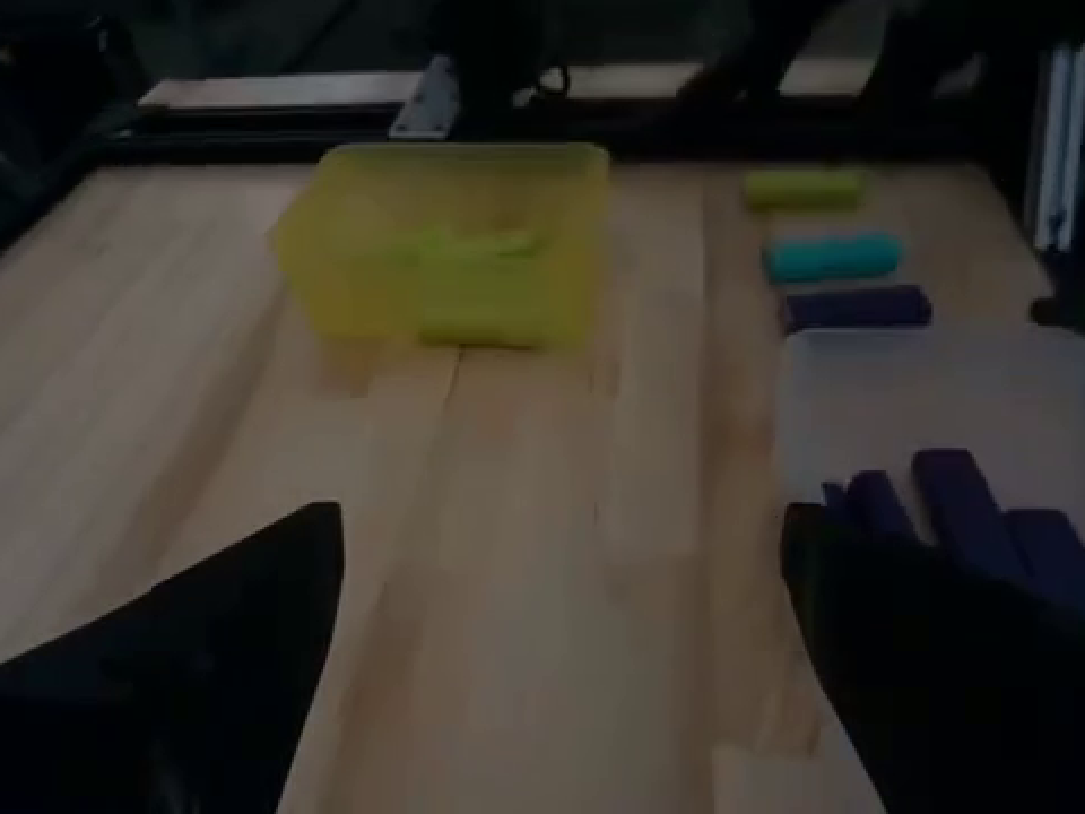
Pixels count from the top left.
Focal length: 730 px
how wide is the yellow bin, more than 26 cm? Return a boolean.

false

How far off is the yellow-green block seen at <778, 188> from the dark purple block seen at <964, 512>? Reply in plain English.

27.7 cm or so.

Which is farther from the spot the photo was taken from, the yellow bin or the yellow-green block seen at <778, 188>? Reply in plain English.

That would be the yellow-green block.

